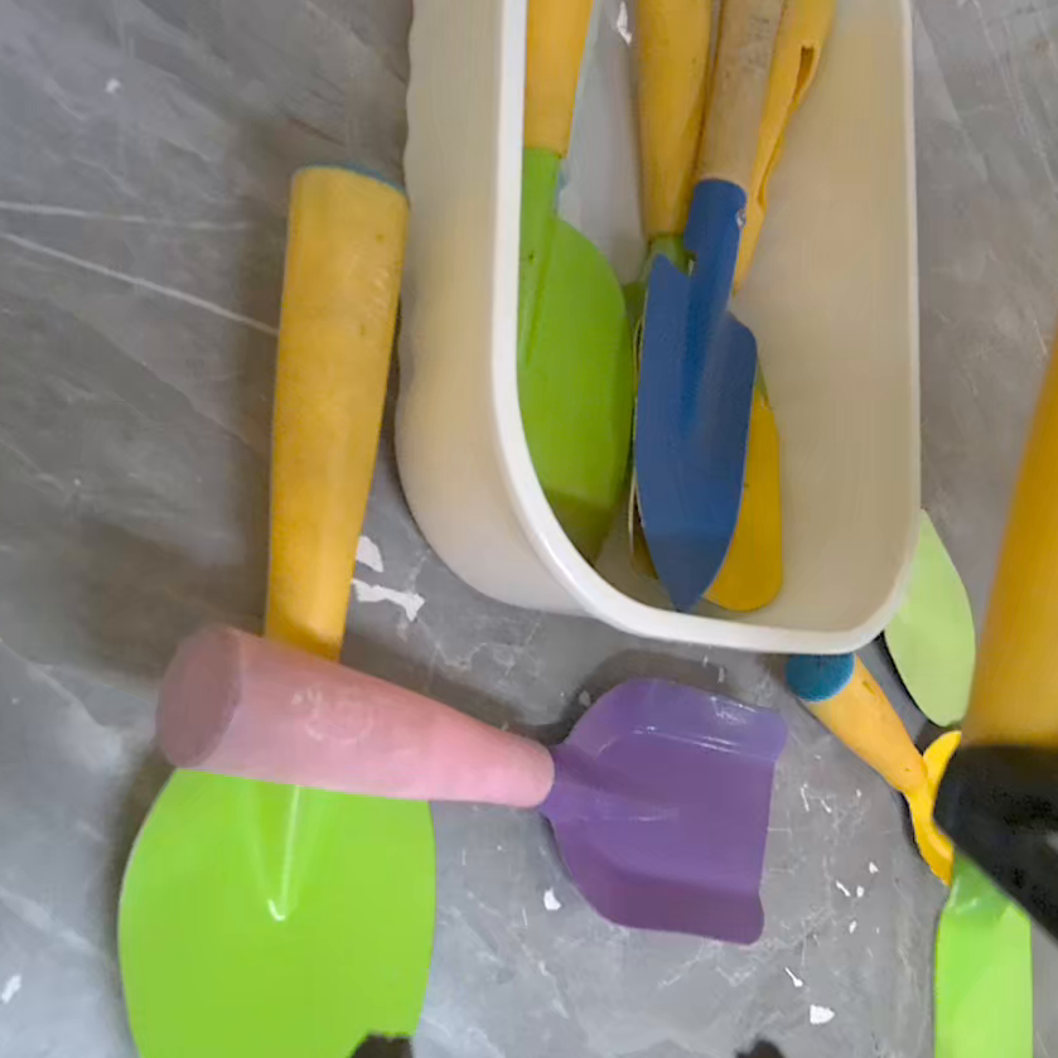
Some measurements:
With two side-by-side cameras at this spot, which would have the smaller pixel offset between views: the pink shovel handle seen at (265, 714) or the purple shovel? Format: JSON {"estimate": "the purple shovel"}
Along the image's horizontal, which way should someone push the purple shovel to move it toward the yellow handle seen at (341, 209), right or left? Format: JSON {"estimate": "left"}
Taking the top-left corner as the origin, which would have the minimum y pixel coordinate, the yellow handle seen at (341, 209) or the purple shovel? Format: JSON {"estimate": "the yellow handle"}
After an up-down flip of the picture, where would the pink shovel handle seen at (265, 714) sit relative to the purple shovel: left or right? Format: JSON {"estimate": "left"}
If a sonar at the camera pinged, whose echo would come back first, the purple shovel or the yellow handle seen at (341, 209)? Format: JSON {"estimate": "the yellow handle"}
